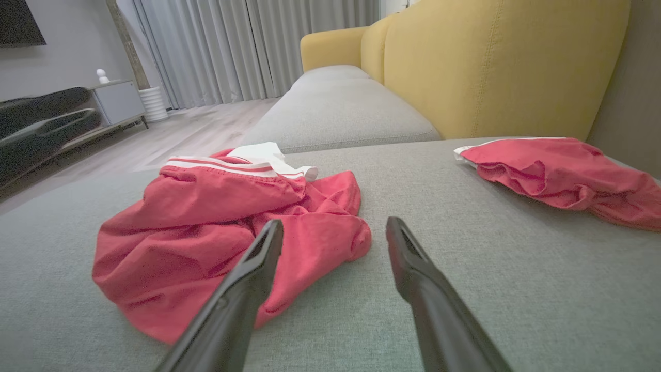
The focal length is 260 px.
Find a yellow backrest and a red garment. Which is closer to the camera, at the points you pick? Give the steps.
Yellow backrest: at (499, 65), depth ≈ 50.8 cm
Red garment: at (173, 243), depth ≈ 18.2 cm
Compare the depths: 18.2 < 50.8
Closer: red garment
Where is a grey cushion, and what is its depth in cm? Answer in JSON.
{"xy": [551, 272], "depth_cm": 19.4}
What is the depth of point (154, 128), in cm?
270.9
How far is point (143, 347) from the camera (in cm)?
18.3
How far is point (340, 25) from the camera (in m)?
3.174
